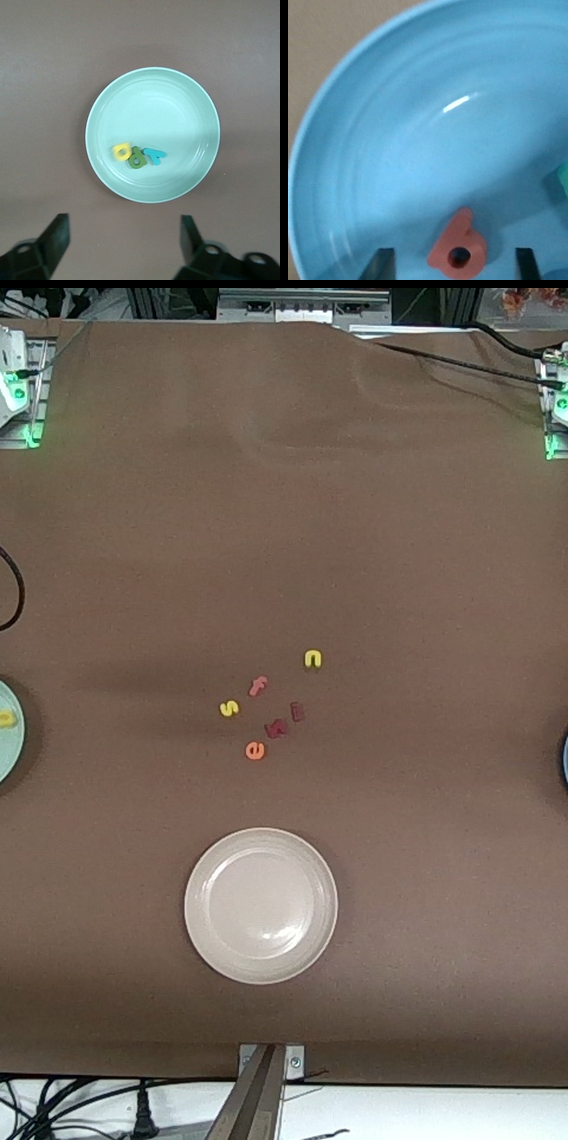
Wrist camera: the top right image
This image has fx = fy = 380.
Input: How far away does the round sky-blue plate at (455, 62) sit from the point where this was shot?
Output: Roughly 6.1 inches from the viewpoint.
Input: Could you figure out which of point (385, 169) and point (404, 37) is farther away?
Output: Point (385, 169) lies farther out.
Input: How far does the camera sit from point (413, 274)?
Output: About 7.2 inches from the camera.
